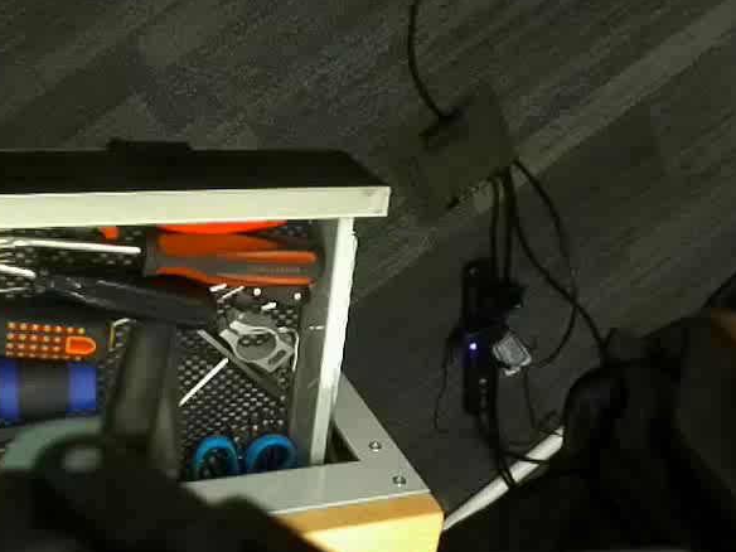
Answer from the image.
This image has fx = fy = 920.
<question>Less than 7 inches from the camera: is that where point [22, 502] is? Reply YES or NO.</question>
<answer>YES</answer>
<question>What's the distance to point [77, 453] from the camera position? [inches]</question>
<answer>4.3 inches</answer>
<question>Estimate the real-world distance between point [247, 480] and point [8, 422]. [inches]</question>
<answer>6.0 inches</answer>
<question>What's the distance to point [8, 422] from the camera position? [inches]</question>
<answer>21.7 inches</answer>
